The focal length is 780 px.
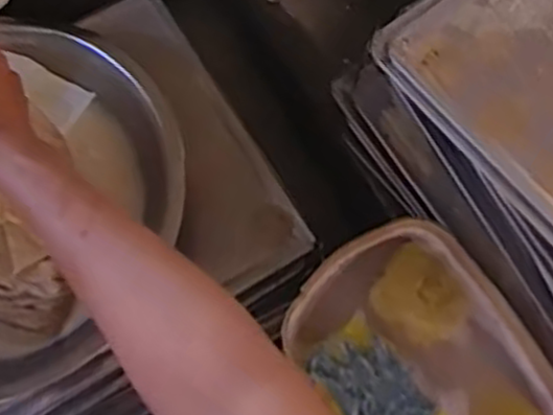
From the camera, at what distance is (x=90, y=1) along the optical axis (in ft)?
2.494

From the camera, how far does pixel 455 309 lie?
631mm

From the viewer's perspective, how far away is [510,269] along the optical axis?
62.5cm

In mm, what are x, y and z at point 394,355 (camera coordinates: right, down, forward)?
(87, 108, 619)

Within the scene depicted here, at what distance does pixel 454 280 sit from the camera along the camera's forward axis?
2.089 ft

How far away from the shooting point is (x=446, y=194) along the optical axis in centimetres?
63.7

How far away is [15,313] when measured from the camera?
2.154 feet

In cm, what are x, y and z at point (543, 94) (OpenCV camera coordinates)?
(18.7, -8.2, 55.9)

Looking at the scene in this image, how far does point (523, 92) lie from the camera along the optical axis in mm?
559

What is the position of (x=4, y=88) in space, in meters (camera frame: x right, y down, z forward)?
(-0.172, -0.076, 0.478)

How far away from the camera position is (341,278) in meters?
0.642

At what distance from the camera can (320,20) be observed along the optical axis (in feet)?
2.494
